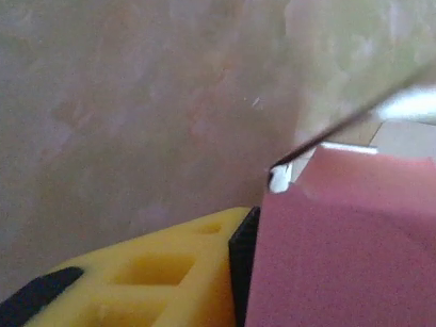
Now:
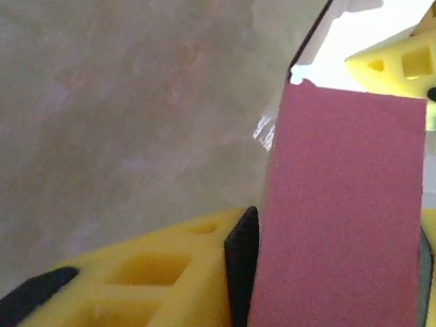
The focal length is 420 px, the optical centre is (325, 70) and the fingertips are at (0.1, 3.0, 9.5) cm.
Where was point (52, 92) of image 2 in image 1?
[51, 131]
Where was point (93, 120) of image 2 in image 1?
[103, 164]
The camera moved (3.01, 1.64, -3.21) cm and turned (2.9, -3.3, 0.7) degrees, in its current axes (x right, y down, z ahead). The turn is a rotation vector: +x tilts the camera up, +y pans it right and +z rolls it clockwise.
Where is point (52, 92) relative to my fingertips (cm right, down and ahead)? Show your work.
Same point in image 1: (51, 131)
Lens distortion: small
Without the rotation = (51, 131) rotated by (-2.9, 3.3, -0.7) degrees = (83, 153)
Disparity in y = 153 - 92 = 61 px
Pixels from centre = 153 - 70 = 83 px
Depth = (focal length * move down - pixels from centre * move ahead) / disparity = (420 * 1.64 - 83 * (-3.21)) / 61 = (688.8 - (-266.43)) / 61 = 955.23 / 61 = 15.7 cm
Right of the camera = (x - centre x) * depth / focal length = (52 - 325) * 15.7 / 420 = -10.2 cm
Down from the camera = (y - centre y) * depth / focal length = (92 - 70) * 15.7 / 420 = 0.8 cm
From the fingertips = (right, down, depth) - fingertips = (-10.2, 0.8, 15.7) - (0.1, 3.0, 9.5) = (-10.3, -2.2, 6.2) cm
Would closing now pinch that exact spot? no
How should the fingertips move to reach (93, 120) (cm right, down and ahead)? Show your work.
Same point in image 1: (103, 164)
Lens distortion: small
Without the rotation = (103, 164) rotated by (-2.9, 3.3, -0.7) degrees = (132, 186)
Disparity in y = 186 - 120 = 66 px
Pixels from centre = 186 - 70 = 116 px
Depth = (focal length * move down - pixels from centre * move ahead) / disparity = (420 * 1.64 - 116 * (-3.21)) / 66 = (688.8 - (-372.36)) / 66 = 1061.16 / 66 = 16.1 cm
Right of the camera = (x - centre x) * depth / focal length = (93 - 325) * 16.1 / 420 = -8.9 cm
Down from the camera = (y - centre y) * depth / focal length = (120 - 70) * 16.1 / 420 = 1.9 cm
From the fingertips = (right, down, depth) - fingertips = (-8.9, 1.9, 16.1) - (0.1, 3.0, 9.5) = (-9.0, -1.1, 6.6) cm
Would closing now pinch that exact spot? no
